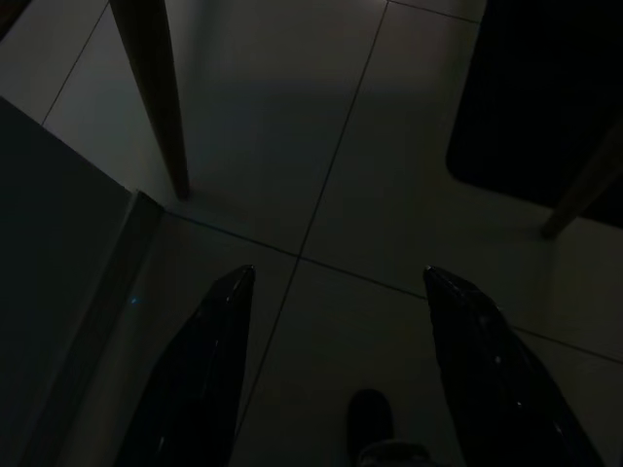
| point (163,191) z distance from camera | 74.2 centimetres |
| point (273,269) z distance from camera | 70.8 centimetres |
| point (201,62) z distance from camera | 81.3 centimetres |
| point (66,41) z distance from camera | 84.3 centimetres |
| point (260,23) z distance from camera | 83.5 centimetres |
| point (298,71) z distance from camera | 81.0 centimetres |
